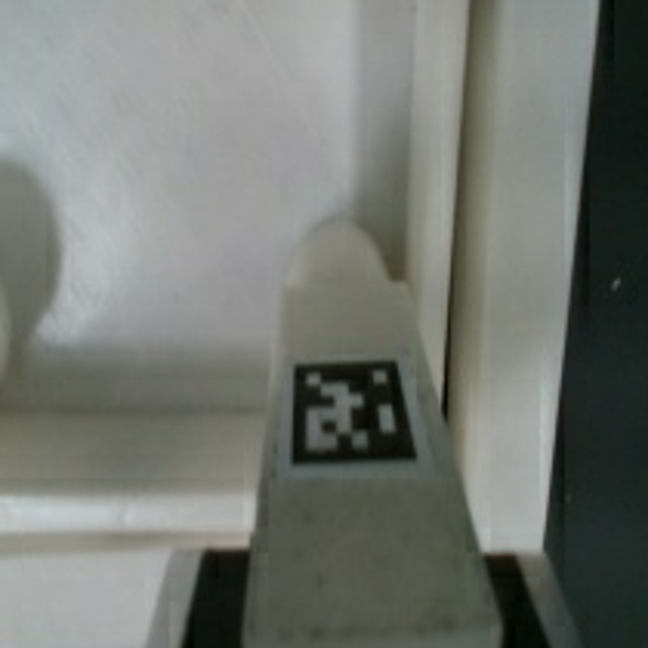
### How far off is the surface at <575, 20> from the surface at <498, 310>?
(A) 8 cm
(B) 4 cm
(C) 1 cm
(D) 2 cm
(B)

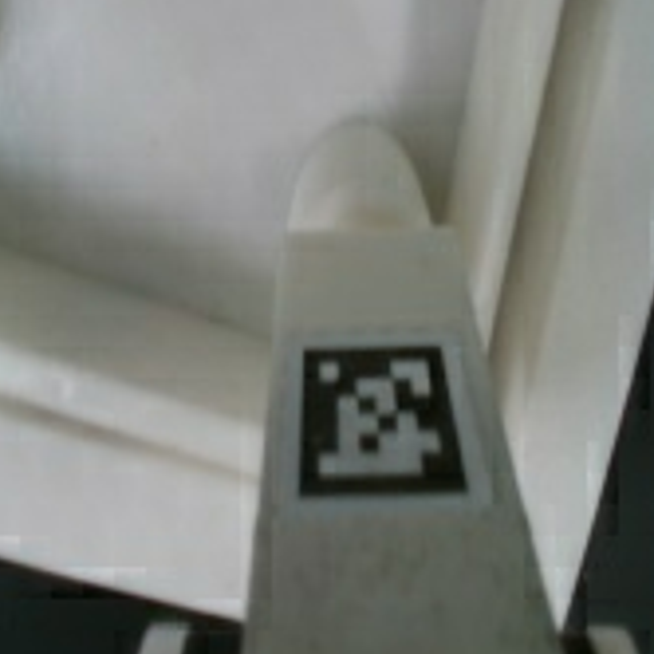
### How far off is the surface at <632, 549> from the surface at <549, 431>?
(A) 6 cm
(B) 3 cm
(A)

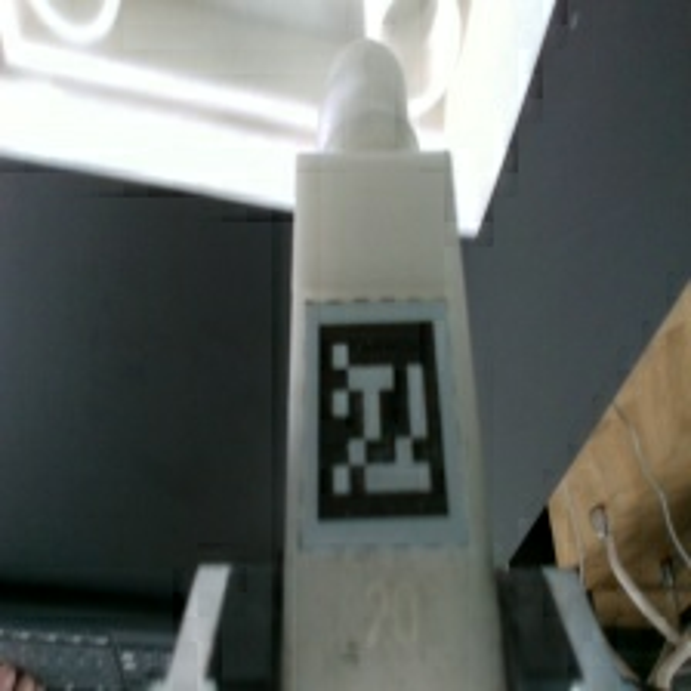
### How far off is the surface at <522, 535> from the surface at <91, 195>?
(A) 36 cm
(B) 19 cm
(A)

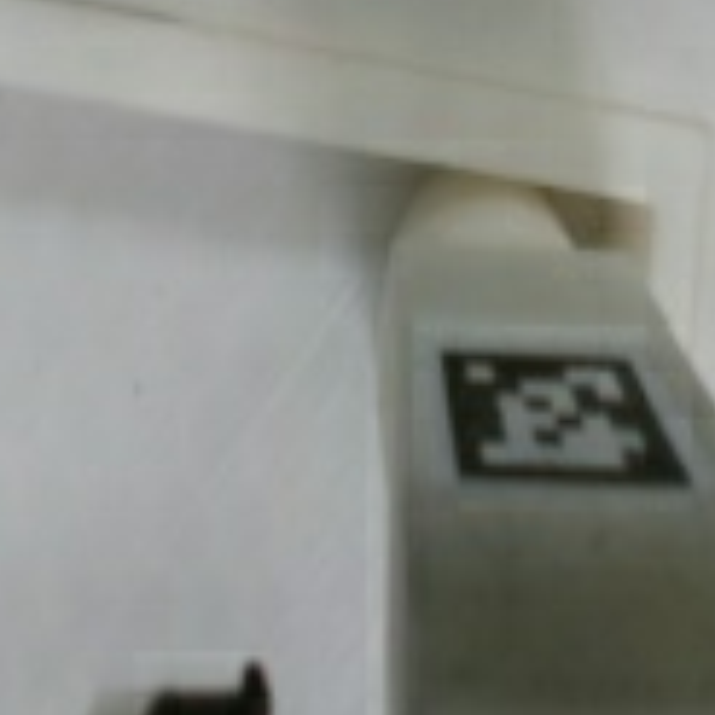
### How far off is the surface at <549, 159> from the surface at <142, 101>?
(A) 9 cm
(B) 5 cm
(B)

